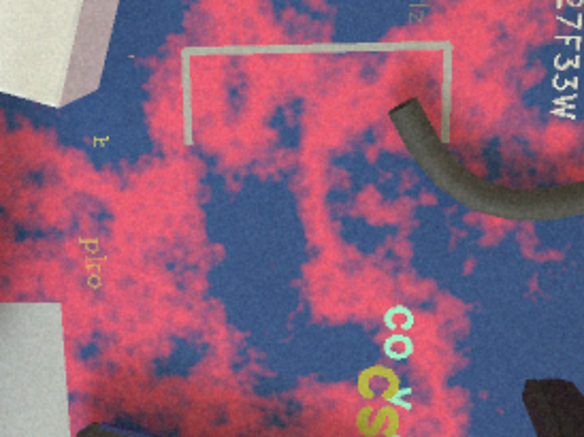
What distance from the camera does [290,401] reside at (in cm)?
20.9

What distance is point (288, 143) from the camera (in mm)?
195

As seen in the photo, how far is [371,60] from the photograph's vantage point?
0.19 m

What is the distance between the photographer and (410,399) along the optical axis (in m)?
0.21

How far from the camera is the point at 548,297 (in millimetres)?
201

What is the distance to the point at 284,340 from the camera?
205mm
